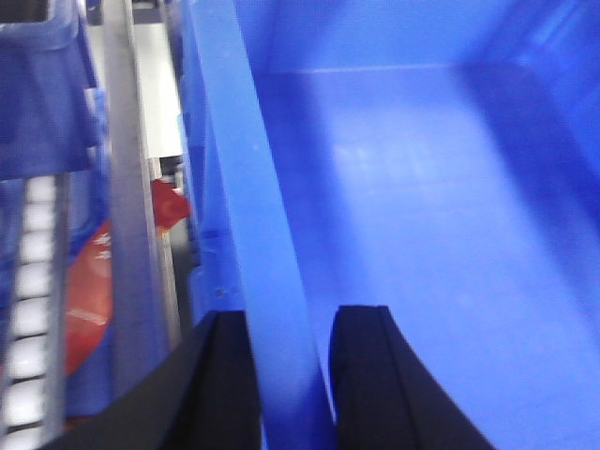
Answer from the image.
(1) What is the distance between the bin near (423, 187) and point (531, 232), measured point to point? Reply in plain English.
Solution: 0.09 m or so.
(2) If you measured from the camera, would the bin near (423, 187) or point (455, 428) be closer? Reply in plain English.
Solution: Should be point (455, 428).
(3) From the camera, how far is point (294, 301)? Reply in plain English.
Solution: Around 0.11 m.
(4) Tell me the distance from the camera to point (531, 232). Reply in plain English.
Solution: It's roughly 0.33 m from the lens.
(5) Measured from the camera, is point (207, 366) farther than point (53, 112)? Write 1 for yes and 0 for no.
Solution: 0
